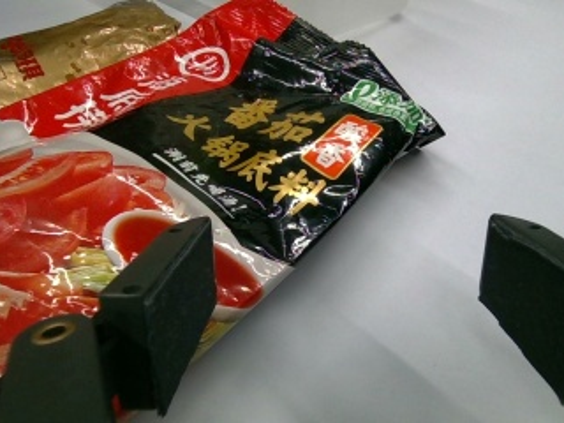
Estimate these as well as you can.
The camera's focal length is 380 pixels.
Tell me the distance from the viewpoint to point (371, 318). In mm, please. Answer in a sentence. Along the camera's viewing axis, point (371, 318) is 132mm out.
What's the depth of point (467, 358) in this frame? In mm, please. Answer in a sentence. Point (467, 358) has a depth from the camera of 121mm.
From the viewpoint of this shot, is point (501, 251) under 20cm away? yep
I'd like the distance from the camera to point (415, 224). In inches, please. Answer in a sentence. Seen from the camera, point (415, 224) lies at a depth of 6.3in.
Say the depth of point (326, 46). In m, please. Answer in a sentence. The z-distance from the camera to point (326, 46) is 0.189m.
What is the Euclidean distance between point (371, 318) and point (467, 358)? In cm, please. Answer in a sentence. The straight-line distance between point (371, 318) and point (467, 358) is 3.4cm.
